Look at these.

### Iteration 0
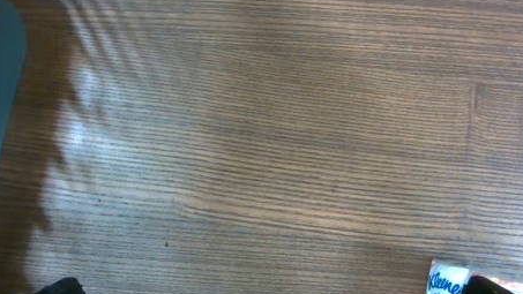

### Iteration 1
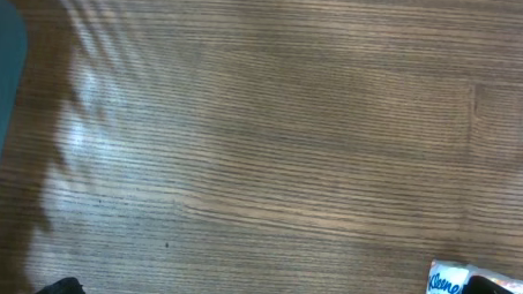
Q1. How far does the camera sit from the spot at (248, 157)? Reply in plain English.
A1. Approximately 8.5 inches.

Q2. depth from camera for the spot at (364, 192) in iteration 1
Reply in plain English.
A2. That's 8.3 inches.

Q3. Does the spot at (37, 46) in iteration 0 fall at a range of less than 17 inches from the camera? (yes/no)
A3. Yes

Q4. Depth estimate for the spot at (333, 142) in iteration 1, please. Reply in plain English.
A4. 8.5 inches or so.

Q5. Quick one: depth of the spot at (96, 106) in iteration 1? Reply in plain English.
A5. Roughly 8.8 inches from the viewpoint.

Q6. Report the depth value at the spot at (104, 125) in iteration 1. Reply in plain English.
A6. Looks like 8.7 inches.

